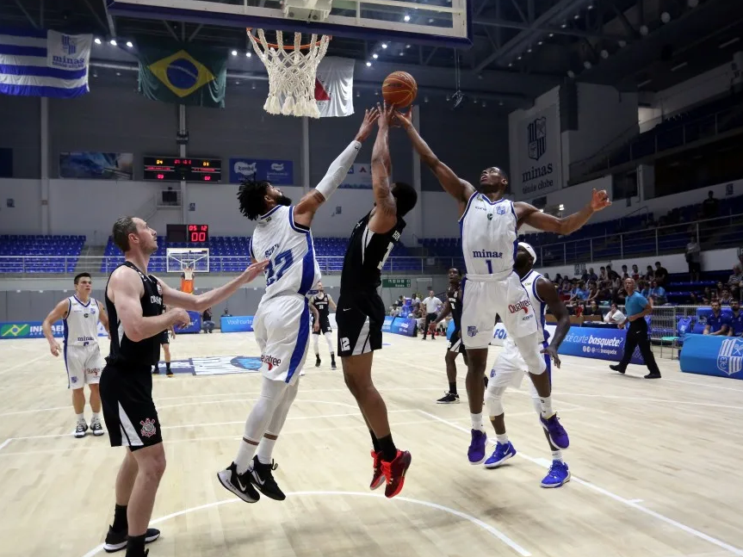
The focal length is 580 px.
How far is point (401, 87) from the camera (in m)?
4.441
